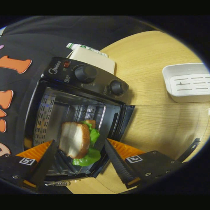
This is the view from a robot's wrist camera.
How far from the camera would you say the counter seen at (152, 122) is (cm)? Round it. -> About 17 cm.
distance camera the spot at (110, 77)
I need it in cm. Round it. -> Its depth is about 19 cm.
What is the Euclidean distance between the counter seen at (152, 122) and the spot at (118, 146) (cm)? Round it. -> My estimate is 9 cm.
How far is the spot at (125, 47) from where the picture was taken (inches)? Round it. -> Looks like 12 in.
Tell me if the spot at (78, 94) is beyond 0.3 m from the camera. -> no
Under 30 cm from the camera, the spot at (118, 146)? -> yes
